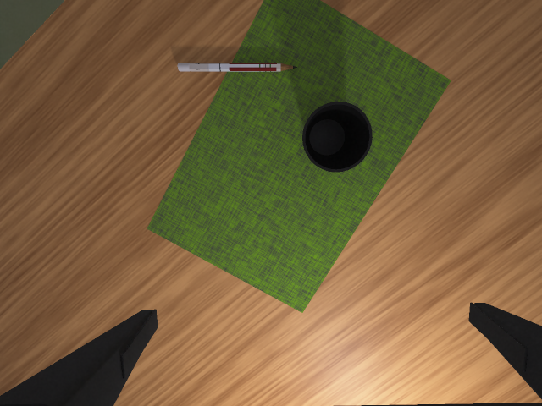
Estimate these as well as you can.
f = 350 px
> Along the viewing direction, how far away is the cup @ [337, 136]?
44.3 cm
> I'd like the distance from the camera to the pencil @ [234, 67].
42.5 cm
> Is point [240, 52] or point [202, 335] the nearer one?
point [240, 52]
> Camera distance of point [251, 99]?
44.1 cm
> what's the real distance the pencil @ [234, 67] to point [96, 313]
39.7 cm
